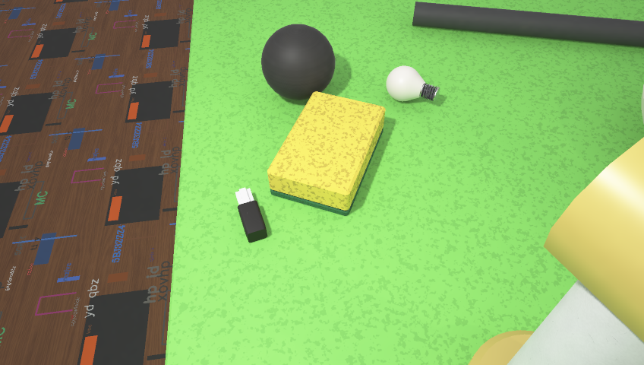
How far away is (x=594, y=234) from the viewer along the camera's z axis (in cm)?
13.0

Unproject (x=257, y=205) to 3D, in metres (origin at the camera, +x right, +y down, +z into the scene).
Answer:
(-0.048, 0.017, 0.347)

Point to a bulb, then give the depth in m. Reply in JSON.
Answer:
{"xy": [409, 85], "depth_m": 0.415}

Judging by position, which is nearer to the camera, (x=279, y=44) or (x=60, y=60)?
(x=279, y=44)

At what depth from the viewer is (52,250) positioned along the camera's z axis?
1.12 meters

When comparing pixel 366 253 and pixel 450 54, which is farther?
pixel 450 54

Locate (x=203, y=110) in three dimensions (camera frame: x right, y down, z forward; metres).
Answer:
(-0.110, -0.067, 0.435)

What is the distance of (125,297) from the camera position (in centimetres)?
103.5

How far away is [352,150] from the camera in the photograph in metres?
0.36

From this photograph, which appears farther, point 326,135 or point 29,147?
point 29,147

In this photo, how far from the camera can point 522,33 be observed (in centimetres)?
49.1

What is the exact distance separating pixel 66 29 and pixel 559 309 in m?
1.96

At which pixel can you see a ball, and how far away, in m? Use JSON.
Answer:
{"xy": [298, 61], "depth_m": 0.391}

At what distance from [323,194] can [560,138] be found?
218 millimetres

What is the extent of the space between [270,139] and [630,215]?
0.32m

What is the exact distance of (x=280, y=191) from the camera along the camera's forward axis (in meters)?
0.36

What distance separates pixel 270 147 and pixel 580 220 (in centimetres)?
29.7

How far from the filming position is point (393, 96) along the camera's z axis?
0.43m

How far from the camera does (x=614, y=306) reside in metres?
0.14
